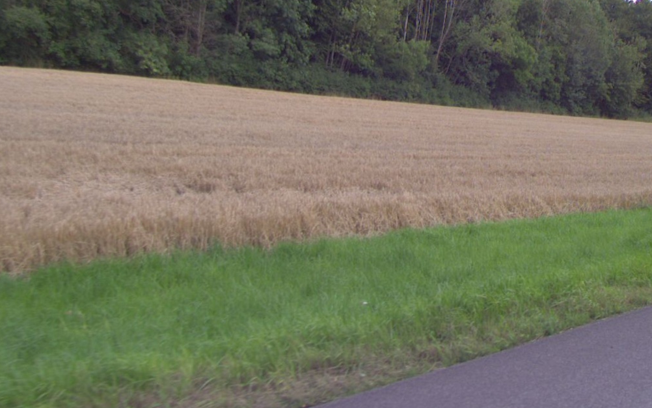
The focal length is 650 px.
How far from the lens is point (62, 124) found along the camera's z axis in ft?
60.1

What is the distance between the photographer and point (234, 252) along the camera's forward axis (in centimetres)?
896

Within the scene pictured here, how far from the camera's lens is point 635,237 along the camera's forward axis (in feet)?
32.9

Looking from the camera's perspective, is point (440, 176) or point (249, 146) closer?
point (440, 176)

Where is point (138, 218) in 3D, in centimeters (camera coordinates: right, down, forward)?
(-245, 17, 888)

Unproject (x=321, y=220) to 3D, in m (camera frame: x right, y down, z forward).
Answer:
(-0.07, 0.25, 10.70)

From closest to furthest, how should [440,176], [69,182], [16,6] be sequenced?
[69,182] → [440,176] → [16,6]

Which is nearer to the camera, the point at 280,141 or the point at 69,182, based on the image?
the point at 69,182

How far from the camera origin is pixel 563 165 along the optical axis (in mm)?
22493

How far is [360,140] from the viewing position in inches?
919

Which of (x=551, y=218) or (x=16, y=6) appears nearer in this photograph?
(x=551, y=218)

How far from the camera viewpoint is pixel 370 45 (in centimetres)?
7572

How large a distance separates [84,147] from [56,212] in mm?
6797

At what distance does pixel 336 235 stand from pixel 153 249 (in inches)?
119

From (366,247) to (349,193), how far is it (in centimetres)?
259

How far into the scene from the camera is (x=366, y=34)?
7562cm

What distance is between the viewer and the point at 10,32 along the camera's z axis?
5183 centimetres

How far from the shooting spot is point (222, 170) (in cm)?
1417

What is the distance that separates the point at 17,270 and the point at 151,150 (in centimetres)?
822

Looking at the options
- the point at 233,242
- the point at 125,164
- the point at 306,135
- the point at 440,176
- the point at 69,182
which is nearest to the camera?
the point at 233,242

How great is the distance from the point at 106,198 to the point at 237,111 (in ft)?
70.9

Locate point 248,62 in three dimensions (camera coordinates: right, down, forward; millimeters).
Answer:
(-7688, -13577, 64663)

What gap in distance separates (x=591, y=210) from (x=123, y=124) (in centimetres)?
1378
